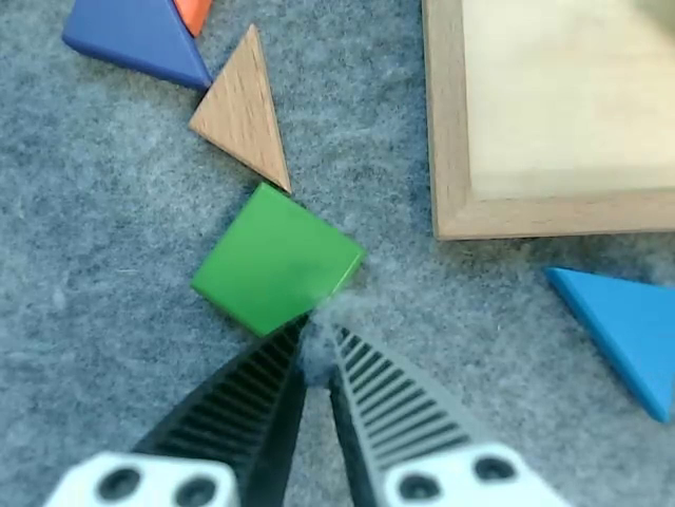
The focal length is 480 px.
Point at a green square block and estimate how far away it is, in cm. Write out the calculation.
Position in the image: (276, 274)
Edges: (238, 321), (314, 217)
Apparent size = sqrt((314 - 238)^2 + (321 - 217)^2) = 129 px
True size: about 3.5 cm
Distance = focal length * true size / apparent size = 480 * 3.5 / 129 = 13.0 cm
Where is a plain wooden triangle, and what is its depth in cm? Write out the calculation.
Position in the image: (245, 113)
Edges: (189, 125), (273, 108)
Apparent size = sqrt((273 - 189)^2 + (125 - 108)^2) = 86 px
True size: about 2.5 cm
Distance = focal length * true size / apparent size = 480 * 2.5 / 86 = 14.0 cm
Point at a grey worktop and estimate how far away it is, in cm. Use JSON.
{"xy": [83, 317], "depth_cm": 14.1}
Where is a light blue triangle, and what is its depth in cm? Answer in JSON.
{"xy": [621, 317], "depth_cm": 12.3}
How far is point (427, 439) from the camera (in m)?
0.081
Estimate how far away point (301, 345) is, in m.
0.113
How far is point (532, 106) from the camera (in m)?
0.136
